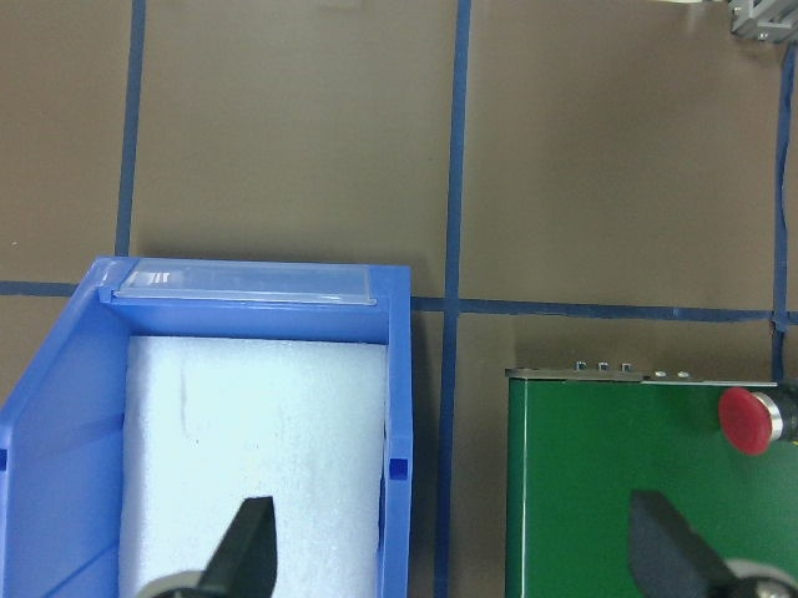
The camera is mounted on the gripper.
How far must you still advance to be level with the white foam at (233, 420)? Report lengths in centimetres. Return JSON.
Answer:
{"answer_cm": 21.8}
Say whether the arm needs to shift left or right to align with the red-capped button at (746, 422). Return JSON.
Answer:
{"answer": "right"}
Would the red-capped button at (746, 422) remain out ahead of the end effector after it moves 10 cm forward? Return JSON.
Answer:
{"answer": true}
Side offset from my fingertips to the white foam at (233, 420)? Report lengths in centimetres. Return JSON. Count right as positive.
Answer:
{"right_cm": -12.6}
